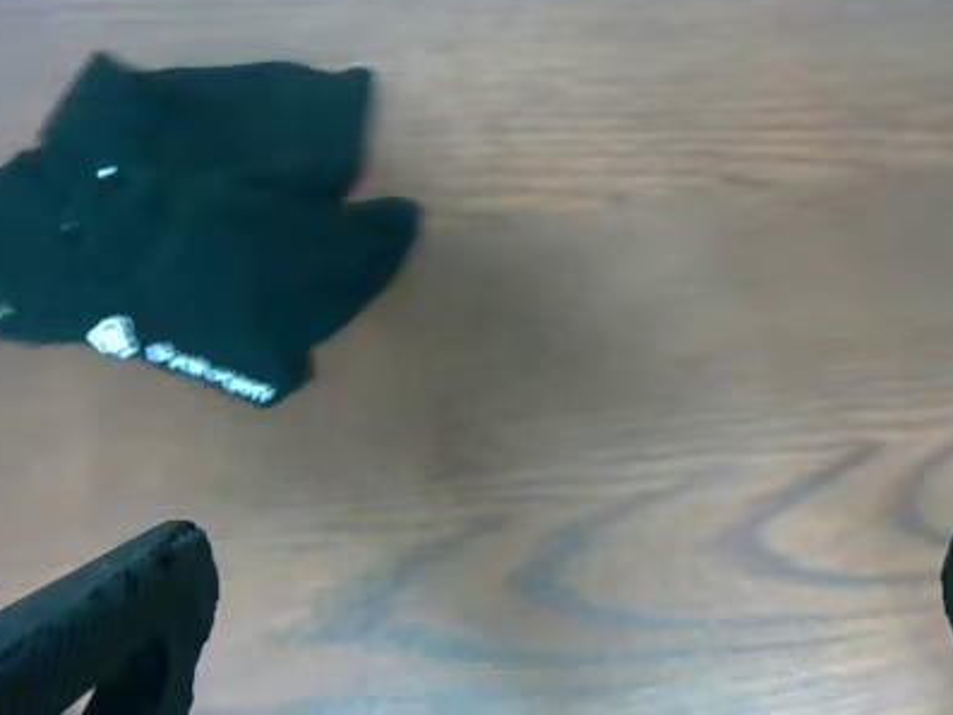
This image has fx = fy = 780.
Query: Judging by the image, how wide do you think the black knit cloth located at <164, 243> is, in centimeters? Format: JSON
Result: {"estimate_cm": 21.3}
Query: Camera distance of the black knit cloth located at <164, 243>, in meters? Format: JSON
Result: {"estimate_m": 0.404}
